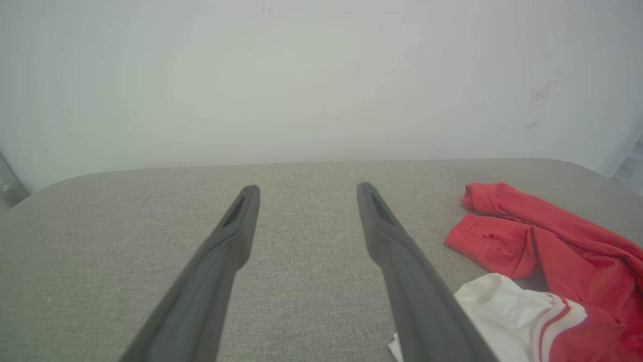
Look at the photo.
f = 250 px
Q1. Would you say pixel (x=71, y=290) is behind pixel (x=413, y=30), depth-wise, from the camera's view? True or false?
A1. false

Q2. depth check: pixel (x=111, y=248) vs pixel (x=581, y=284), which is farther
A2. pixel (x=111, y=248)

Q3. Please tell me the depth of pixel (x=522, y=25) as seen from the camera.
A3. 22.0 inches

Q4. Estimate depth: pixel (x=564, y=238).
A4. 9.7 inches

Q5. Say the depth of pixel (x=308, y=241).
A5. 11.0 inches

